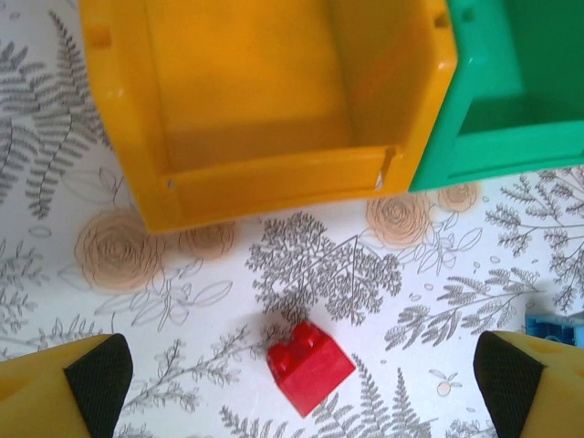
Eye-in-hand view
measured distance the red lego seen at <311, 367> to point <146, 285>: 3 in
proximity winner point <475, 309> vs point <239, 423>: point <239, 423>
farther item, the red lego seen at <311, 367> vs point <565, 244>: point <565, 244>
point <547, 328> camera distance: 8 in
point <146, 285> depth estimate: 7 in
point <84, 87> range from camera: 7 in
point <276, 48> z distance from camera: 8 in
